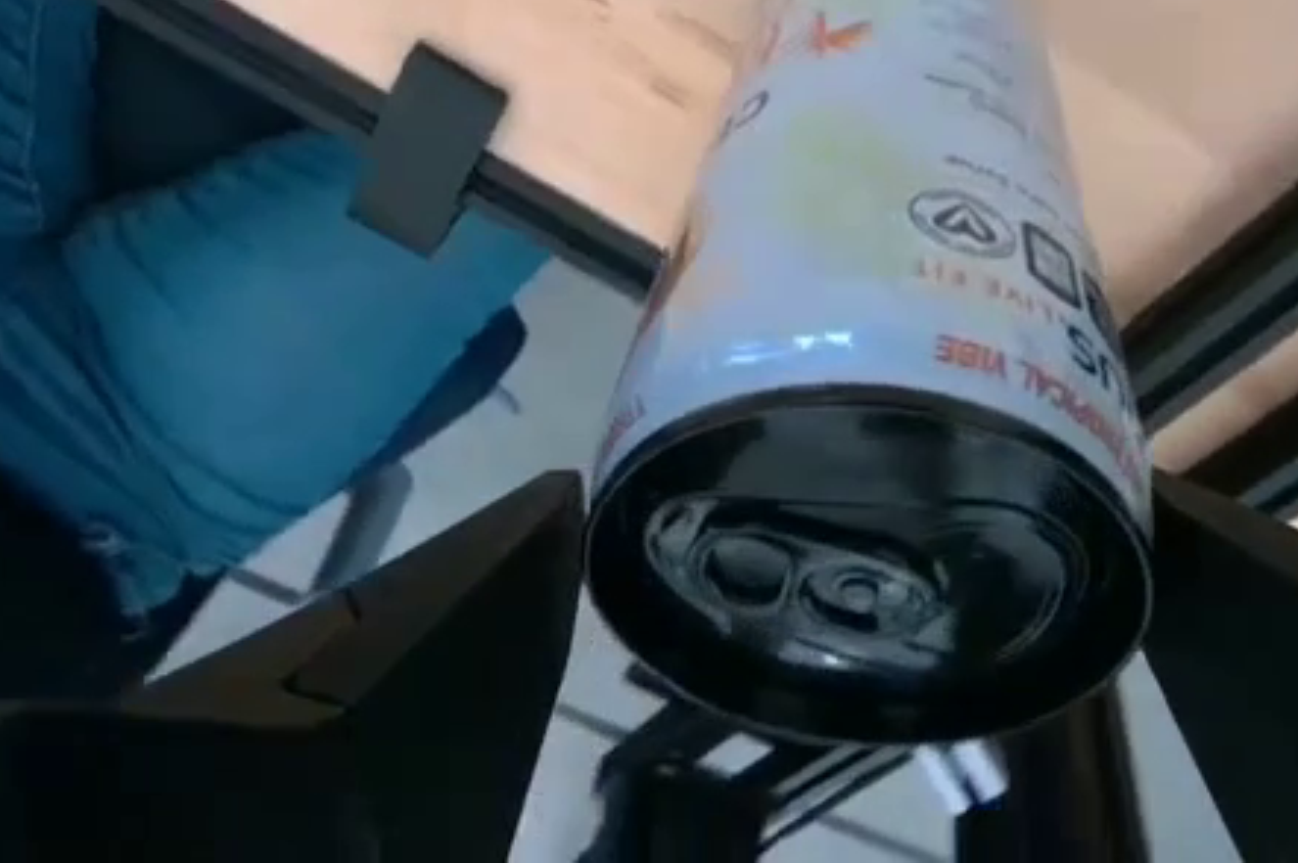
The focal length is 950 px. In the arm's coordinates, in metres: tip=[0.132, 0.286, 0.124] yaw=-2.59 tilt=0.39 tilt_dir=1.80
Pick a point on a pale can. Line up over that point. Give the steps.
Pale can: at (873, 394)
Going straight down, the gripper lands at: (860, 502)
Gap right in the picture: about 0.000 m
Gap up in the picture: about 0.026 m
Picture right, in the arm's axes = (cos(yaw), sin(yaw)) = (cos(-2.59), sin(-2.59)) = (-0.852, -0.524)
Picture up, in the arm's axes = (-sin(yaw), cos(yaw)) = (0.524, -0.852)
Move = gap right * picture right + gap up * picture up = 0.000 * (-0.852, -0.524) + 0.026 * (0.524, -0.852) = (0.014, -0.022) m
New position = tip + move = (0.132, 0.286) + (0.014, -0.022) = (0.146, 0.264) m
Distance to move = sqrt(0.014^2 + (-0.022)^2) = 0.026 m
Already lined up (within 0.02 m)? 0.026 >= 0.02, so no
